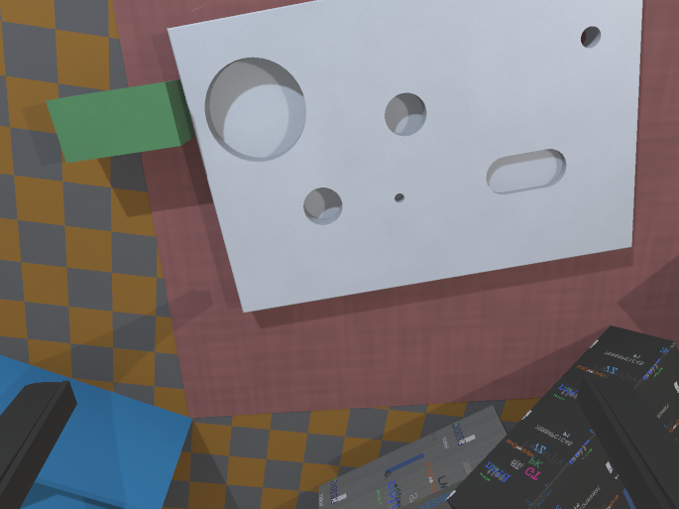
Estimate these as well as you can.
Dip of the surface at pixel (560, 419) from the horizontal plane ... 90°
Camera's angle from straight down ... 21°
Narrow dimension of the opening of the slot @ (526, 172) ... 16 millimeters
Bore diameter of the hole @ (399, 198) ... 4 millimeters
